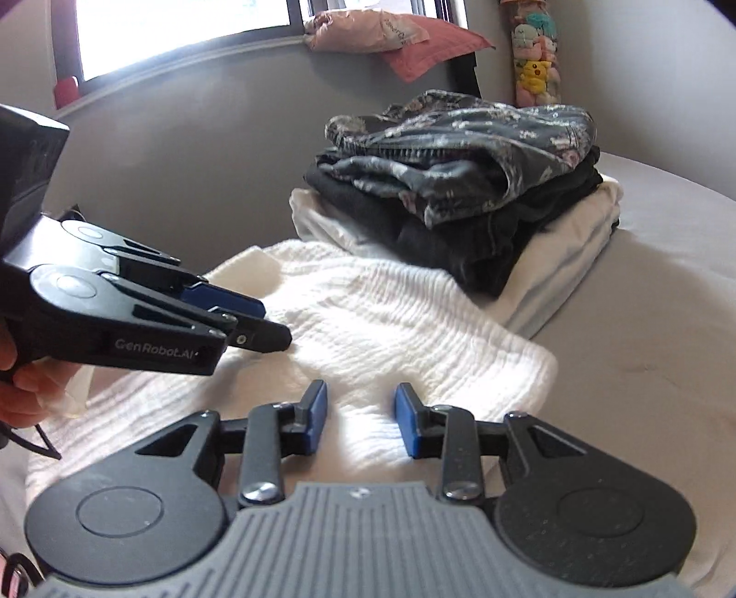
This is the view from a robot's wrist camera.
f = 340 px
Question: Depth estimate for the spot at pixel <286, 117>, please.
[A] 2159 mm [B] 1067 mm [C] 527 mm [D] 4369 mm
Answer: B

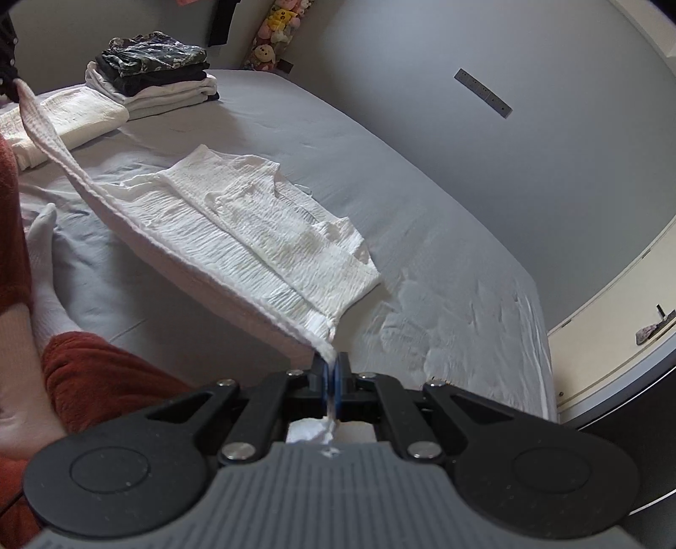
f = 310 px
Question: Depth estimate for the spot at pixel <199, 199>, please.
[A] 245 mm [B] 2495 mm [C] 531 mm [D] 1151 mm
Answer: C

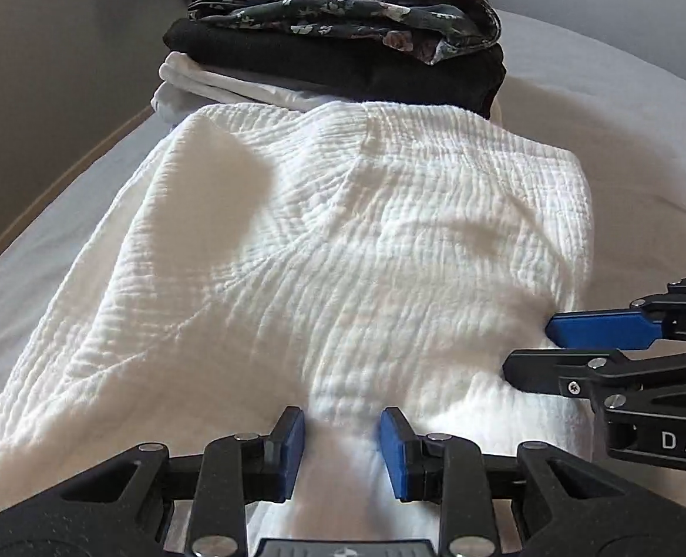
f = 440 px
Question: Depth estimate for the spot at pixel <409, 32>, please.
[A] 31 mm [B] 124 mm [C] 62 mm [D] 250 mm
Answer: D

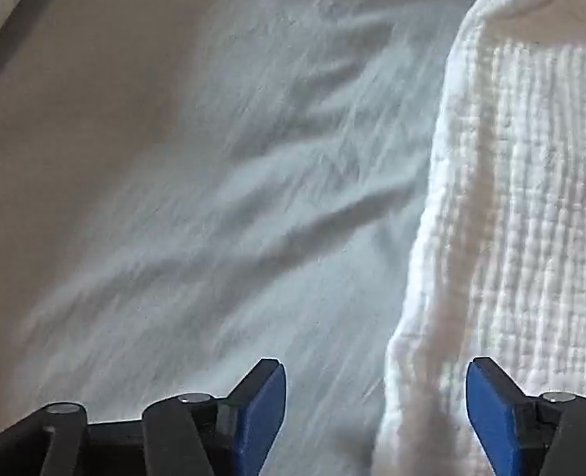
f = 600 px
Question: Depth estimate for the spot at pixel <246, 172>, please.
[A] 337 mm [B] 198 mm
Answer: B

